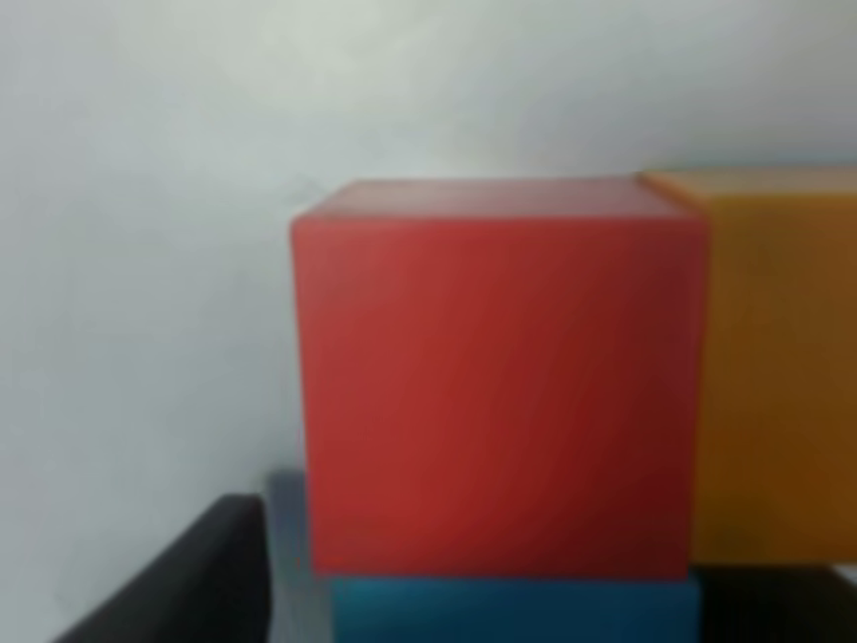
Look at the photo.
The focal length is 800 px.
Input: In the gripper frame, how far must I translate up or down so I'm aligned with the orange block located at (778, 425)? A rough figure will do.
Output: 3 cm up
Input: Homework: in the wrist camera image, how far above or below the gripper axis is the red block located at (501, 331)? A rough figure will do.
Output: 4 cm up
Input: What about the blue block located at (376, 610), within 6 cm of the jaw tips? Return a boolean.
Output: True
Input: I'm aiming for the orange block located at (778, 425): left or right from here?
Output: Right
